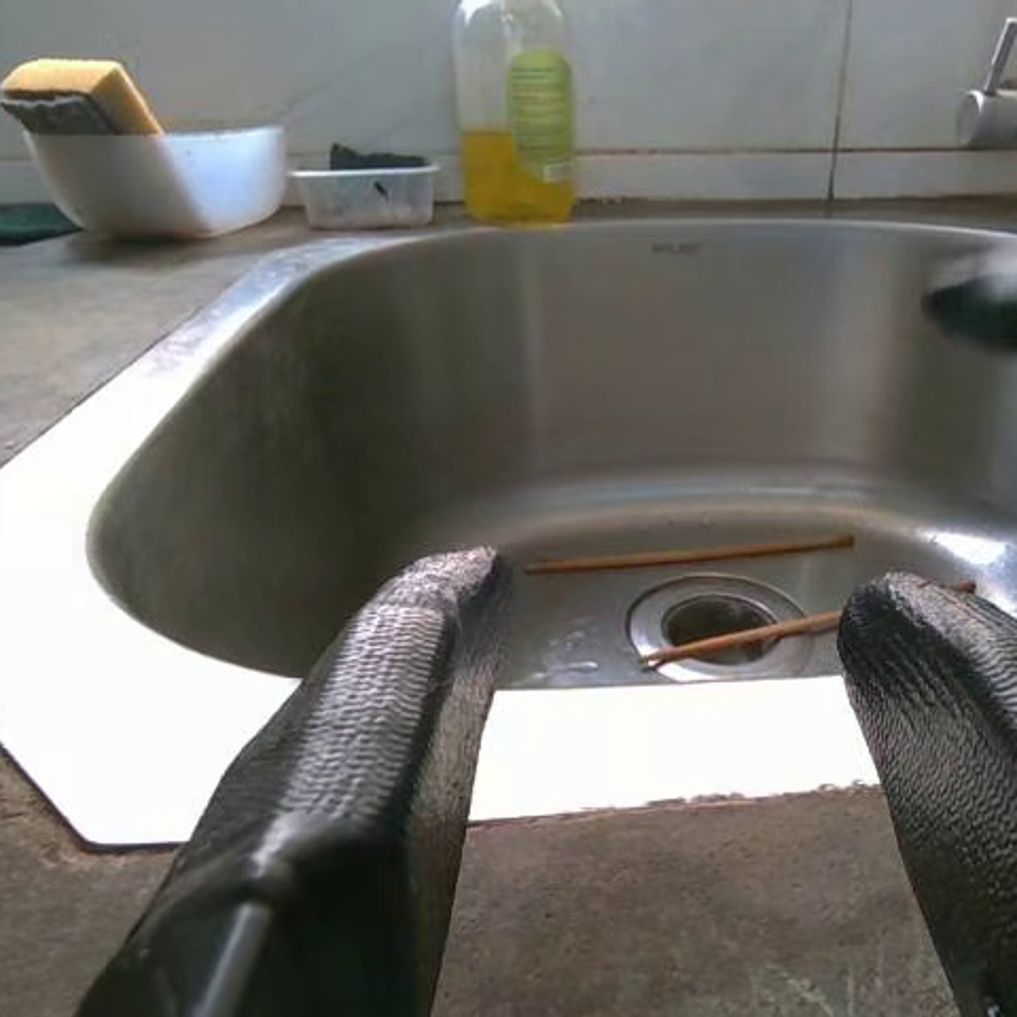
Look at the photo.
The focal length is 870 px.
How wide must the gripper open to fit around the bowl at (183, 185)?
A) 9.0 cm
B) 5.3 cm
B) 5.3 cm
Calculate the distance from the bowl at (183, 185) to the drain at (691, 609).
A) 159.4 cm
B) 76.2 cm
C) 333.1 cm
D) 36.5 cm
D) 36.5 cm
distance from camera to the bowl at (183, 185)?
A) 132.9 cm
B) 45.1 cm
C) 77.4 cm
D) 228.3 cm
B) 45.1 cm
